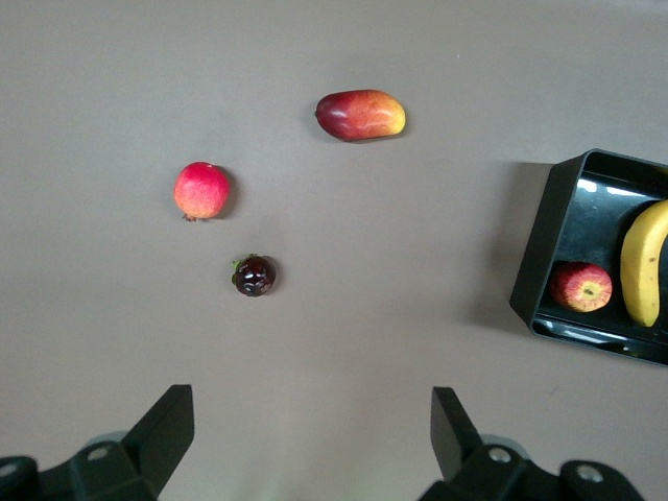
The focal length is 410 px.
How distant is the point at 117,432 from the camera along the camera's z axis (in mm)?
686

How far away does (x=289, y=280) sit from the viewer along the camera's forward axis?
63.0 cm

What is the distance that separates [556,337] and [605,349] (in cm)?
6.8

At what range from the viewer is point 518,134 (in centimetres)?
58.0

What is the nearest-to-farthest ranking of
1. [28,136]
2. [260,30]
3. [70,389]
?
[260,30] → [28,136] → [70,389]

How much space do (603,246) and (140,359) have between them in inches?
29.45

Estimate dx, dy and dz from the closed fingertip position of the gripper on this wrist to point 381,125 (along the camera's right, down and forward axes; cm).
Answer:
(7.0, -23.7, 38.2)

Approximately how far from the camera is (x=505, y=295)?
0.617 metres

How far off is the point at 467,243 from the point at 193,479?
608 millimetres

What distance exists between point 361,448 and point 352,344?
18.1 centimetres

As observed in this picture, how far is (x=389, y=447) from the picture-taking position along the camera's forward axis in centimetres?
66.5

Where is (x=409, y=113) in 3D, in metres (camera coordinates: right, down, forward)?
(0.105, -0.205, 0.583)

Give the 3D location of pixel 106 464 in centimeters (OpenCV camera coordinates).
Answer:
(-5.7, 5.2, 9.9)

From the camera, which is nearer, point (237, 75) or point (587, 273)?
point (587, 273)

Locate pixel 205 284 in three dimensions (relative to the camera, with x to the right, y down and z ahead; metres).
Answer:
(-0.209, 0.047, 0.639)

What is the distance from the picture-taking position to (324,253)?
621mm

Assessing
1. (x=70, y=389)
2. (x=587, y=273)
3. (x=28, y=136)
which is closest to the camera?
(x=587, y=273)

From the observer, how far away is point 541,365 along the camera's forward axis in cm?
63.1

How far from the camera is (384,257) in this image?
0.617 metres

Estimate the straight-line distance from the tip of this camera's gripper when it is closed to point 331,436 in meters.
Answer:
0.557

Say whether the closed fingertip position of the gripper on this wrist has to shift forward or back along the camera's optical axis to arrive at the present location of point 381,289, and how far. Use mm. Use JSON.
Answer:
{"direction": "forward", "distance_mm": 461}

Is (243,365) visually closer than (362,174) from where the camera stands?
No

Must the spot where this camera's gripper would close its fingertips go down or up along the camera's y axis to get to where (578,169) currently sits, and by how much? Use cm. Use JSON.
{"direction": "up", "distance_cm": 16.7}

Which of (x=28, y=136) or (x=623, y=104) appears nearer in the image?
(x=623, y=104)

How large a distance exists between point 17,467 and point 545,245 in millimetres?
569

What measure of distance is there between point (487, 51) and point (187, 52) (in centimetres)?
43.2

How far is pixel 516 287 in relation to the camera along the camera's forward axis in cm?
60.8
